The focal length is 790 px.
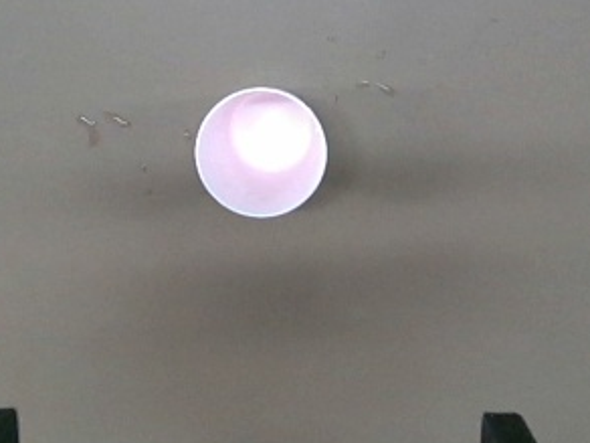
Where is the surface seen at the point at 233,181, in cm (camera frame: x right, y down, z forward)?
(-4.0, -2.7, 50.5)

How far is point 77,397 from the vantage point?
598 millimetres

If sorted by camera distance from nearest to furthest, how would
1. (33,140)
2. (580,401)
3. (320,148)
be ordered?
(320,148)
(33,140)
(580,401)

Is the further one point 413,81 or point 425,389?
point 425,389

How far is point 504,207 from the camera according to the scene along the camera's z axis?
0.542 m

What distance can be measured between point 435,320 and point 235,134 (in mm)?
195

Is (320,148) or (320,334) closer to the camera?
(320,148)

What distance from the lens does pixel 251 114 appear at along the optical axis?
1.703ft

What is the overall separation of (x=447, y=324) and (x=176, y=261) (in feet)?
0.649

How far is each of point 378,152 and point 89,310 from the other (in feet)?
0.778

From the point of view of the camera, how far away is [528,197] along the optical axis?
0.539 m

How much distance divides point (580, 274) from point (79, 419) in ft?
1.249

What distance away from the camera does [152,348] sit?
58.4cm

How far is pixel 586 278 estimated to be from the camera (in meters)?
0.554

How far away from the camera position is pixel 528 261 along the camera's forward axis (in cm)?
55.3

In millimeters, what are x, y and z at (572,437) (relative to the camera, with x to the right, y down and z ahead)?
(204, 157, 590)

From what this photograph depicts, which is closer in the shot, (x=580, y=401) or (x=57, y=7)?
(x=57, y=7)

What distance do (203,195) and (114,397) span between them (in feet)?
0.558

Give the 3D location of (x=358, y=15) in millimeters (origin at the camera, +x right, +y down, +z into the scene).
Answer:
(42, -136, 507)

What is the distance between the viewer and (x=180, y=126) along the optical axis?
0.534 meters

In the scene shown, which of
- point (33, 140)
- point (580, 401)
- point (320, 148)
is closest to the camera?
point (320, 148)

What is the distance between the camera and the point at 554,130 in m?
0.524

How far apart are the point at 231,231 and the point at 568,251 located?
236 millimetres
